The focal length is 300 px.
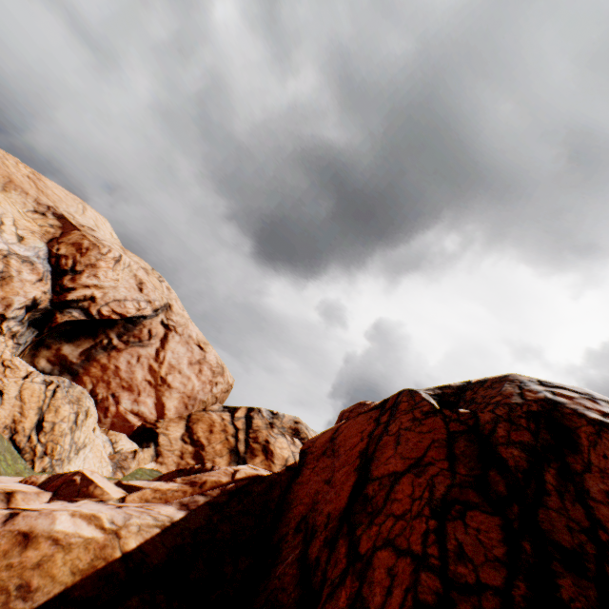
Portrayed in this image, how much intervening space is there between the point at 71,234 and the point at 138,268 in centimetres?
743

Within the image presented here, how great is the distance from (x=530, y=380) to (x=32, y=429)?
28391 millimetres

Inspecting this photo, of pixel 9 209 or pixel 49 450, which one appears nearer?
pixel 49 450

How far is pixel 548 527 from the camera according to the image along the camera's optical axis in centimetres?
697

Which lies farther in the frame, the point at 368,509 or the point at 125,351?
the point at 125,351

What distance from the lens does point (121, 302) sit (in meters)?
34.7

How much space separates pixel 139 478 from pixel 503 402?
1137 inches

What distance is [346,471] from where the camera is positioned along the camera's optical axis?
11.3 meters

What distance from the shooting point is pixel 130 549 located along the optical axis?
9000 mm

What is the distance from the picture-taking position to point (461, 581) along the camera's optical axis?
20.1 feet

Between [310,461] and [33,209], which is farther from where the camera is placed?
[33,209]

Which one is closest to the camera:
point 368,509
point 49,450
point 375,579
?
point 375,579

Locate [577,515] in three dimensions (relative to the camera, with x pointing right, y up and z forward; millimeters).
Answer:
(6386, -4937, 7133)

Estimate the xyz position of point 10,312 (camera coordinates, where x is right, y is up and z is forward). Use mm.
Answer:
(-26376, -727, 27359)

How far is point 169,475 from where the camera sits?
18312 millimetres

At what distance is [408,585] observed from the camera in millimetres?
6168

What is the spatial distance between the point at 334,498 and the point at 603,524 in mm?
7017

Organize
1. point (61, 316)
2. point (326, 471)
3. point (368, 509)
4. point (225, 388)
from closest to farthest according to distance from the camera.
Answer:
point (368, 509), point (326, 471), point (61, 316), point (225, 388)

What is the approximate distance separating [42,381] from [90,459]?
707cm

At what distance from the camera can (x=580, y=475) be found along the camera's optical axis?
792 cm

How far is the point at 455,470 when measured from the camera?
8531 mm

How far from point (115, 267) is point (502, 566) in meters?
39.4

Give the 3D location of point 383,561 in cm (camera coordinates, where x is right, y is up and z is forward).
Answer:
(184, -604, 714)
